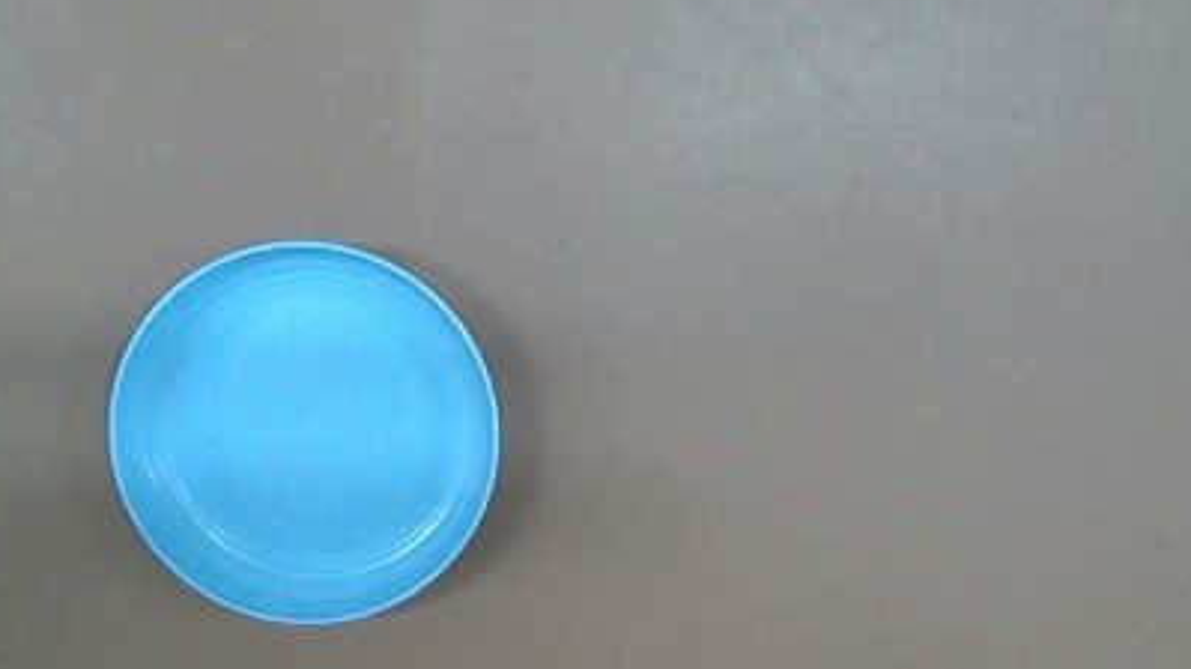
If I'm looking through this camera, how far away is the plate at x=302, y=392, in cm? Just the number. 59.5
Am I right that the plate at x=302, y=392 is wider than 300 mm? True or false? false
